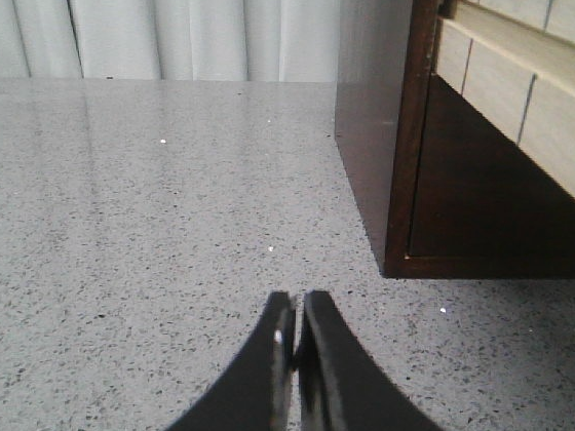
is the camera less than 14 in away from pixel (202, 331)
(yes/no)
Yes

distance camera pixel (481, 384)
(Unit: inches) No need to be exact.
Somewhere near 9 in.

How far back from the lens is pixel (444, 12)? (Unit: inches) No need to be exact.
9 in from the camera.

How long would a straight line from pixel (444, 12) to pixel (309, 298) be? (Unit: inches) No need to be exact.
Roughly 7 in in a straight line.

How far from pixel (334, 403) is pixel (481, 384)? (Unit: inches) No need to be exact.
It's about 7 in.

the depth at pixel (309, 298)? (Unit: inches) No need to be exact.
Somewhere near 4 in.

